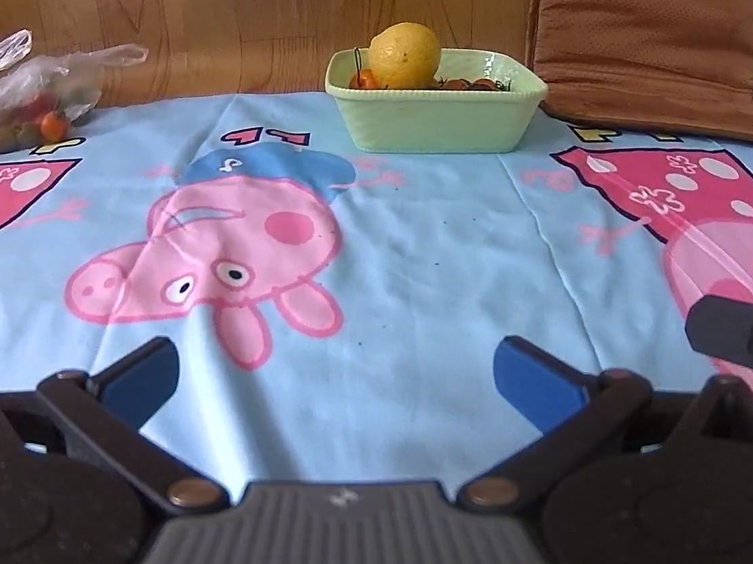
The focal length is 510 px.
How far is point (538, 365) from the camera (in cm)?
11.7
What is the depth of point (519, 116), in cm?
35.6
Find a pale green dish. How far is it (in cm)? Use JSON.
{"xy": [384, 121], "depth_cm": 36.1}
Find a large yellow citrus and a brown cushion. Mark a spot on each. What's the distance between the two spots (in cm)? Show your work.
Large yellow citrus: pixel (403, 54), depth ≈ 38.5 cm
Brown cushion: pixel (651, 17), depth ≈ 48.7 cm
Gap across the image ≈ 34.2 cm
Depth gap = 48.7 − 38.5 = 10.2 cm
Total distance = √(gap across the image² + depth gap²) = √(34.2² + 10.2²) = 35.7 cm
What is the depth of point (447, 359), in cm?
21.1
